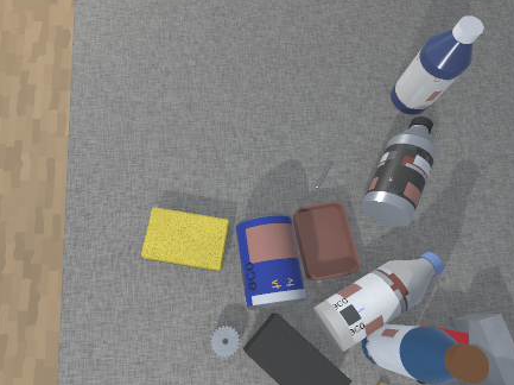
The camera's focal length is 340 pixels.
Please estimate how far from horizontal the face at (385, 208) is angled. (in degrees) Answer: About 88 degrees
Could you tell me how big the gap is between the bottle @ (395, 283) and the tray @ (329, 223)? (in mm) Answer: About 10 millimeters
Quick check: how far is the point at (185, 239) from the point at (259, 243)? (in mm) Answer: About 105 millimeters
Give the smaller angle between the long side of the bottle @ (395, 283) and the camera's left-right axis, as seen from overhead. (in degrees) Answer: About 30 degrees
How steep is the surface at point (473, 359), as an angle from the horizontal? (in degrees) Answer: About 0 degrees
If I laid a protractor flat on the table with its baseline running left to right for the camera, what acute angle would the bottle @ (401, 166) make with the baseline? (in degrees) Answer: About 64 degrees
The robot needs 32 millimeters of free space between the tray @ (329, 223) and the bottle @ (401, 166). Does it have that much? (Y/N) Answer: N
